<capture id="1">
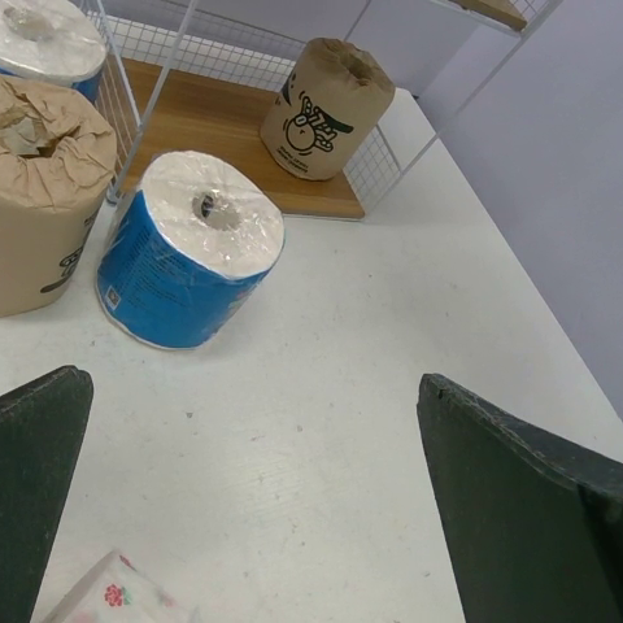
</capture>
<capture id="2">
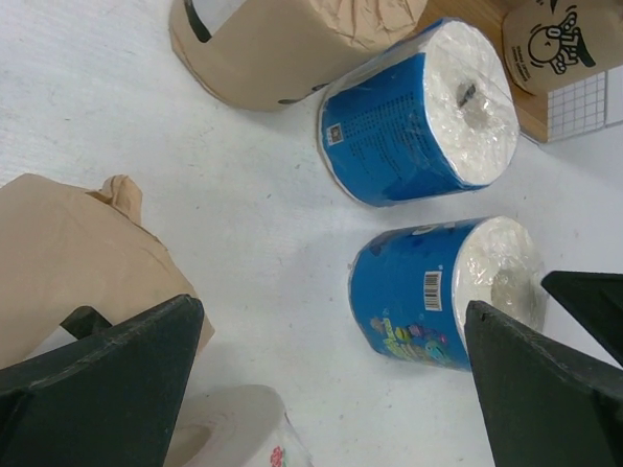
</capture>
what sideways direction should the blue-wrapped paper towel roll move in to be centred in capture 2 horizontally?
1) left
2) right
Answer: 1)
